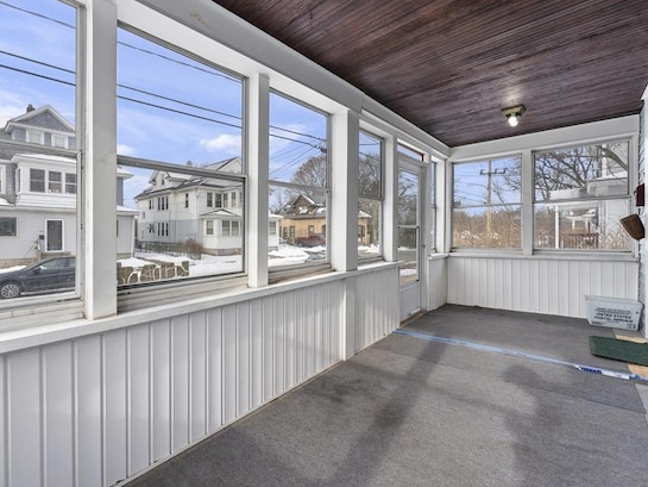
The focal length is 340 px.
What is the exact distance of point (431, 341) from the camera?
12.5 ft

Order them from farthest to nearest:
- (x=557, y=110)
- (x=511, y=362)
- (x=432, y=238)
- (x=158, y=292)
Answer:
(x=432, y=238), (x=557, y=110), (x=511, y=362), (x=158, y=292)

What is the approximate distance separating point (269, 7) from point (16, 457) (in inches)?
103

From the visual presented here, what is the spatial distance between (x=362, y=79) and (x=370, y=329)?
8.24 feet

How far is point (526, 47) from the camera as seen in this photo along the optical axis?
2.64m

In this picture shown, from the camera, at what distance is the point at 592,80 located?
326cm

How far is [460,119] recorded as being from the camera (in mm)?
4282

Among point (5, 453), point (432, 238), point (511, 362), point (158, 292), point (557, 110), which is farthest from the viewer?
point (432, 238)

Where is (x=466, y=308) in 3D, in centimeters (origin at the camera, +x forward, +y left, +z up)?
(538, -224, -103)

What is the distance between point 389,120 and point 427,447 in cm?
317

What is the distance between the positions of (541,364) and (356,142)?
2.70m

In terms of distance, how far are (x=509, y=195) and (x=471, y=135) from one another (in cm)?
113

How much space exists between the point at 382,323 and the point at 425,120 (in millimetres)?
2565

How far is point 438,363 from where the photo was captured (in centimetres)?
317

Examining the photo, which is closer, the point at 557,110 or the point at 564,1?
the point at 564,1

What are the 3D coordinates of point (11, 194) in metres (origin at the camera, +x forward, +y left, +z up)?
(1.41, 1.34, 0.21)

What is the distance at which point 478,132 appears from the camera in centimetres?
486

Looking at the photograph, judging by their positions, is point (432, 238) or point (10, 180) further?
point (432, 238)

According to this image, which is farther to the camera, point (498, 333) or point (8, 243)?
point (498, 333)

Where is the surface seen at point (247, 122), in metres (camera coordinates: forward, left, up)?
(2.42, 0.55, 0.87)

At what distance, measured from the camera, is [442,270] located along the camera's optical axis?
566 cm

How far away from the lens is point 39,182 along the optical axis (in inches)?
58.4

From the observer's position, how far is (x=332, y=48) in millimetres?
2589
